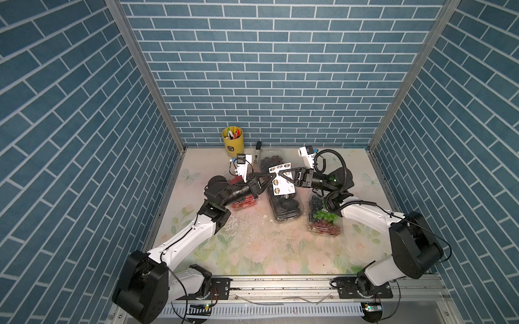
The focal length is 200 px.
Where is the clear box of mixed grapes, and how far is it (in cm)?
(320, 220), 87.7 cm
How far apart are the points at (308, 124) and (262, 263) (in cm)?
76.1
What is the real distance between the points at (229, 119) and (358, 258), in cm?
92.6
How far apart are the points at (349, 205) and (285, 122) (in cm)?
66.6
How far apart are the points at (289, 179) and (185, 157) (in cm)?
78.1
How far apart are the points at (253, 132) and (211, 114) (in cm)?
25.8
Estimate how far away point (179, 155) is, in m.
1.259
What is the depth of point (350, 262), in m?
0.821
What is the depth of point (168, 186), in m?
1.112
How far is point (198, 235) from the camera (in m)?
0.525
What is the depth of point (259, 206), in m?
0.981
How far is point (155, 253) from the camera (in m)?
0.442
